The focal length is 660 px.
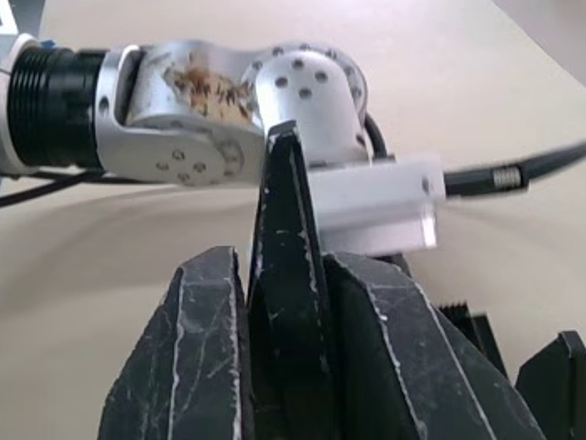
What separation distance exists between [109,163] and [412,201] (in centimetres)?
14.6

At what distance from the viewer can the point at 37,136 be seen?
0.286 meters

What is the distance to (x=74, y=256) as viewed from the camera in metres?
0.347

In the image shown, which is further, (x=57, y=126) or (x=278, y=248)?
(x=57, y=126)

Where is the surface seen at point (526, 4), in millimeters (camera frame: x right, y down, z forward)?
(189, -176, 541)

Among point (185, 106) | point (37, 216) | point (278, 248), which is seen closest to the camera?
point (278, 248)

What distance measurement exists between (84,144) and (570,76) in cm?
33.5

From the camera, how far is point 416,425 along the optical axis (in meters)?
0.062

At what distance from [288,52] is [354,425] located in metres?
0.219

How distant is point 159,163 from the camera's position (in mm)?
290

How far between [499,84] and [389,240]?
28.3cm

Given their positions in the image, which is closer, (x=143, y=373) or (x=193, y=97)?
(x=143, y=373)

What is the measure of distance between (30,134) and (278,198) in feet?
0.748

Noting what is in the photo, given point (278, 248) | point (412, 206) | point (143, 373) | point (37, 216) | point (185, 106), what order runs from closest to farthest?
point (143, 373) → point (278, 248) → point (412, 206) → point (185, 106) → point (37, 216)

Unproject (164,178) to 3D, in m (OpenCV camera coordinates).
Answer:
(-0.058, -0.019, 0.295)

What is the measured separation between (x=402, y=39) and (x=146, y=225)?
26.2 cm

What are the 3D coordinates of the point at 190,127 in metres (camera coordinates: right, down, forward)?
(-0.044, -0.039, 0.276)

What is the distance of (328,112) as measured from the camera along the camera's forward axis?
0.267 m

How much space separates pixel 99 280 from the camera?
33.7 centimetres

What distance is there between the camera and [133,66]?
284 millimetres

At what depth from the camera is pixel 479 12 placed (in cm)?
53.6

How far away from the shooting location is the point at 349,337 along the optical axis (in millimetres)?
83

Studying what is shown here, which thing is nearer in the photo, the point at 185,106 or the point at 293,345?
the point at 293,345
